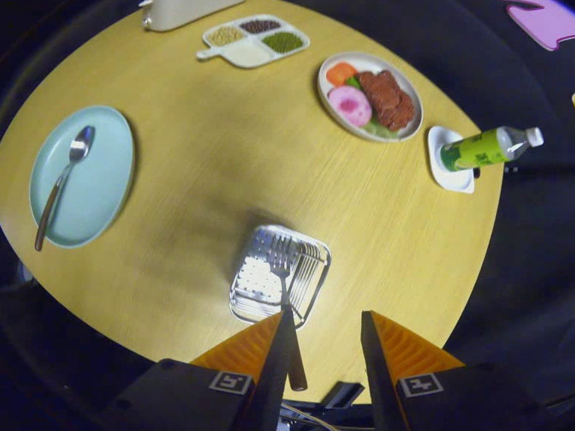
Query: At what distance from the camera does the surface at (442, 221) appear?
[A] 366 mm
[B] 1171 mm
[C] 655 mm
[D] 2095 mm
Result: [A] 366 mm
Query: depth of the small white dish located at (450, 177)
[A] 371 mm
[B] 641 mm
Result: [A] 371 mm
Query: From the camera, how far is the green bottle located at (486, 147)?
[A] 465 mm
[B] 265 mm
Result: [B] 265 mm
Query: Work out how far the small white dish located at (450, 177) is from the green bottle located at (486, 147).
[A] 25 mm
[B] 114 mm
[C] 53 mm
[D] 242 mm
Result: [B] 114 mm
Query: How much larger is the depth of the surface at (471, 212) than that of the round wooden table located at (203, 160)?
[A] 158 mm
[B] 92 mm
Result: [B] 92 mm
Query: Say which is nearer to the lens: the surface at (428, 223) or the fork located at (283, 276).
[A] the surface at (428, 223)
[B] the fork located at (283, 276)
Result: [B] the fork located at (283, 276)
